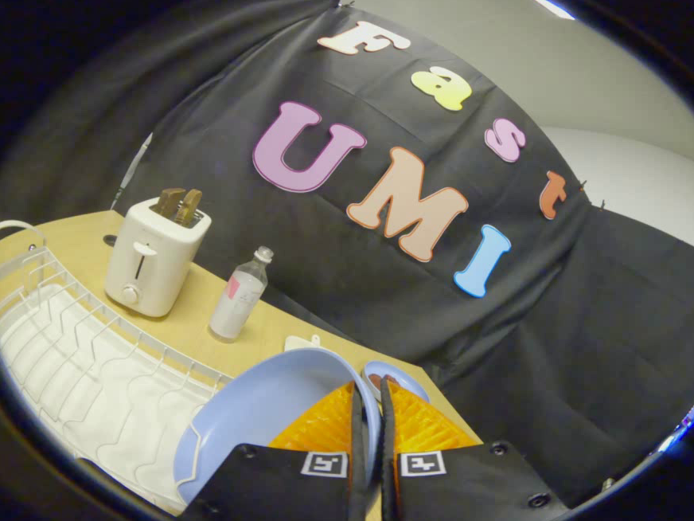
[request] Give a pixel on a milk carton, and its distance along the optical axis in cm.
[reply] No milk carton visible.
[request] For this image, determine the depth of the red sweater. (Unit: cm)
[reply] No red sweater in view.
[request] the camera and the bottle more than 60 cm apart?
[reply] Nope.
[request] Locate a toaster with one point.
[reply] (153, 257)
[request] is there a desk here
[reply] Yep.
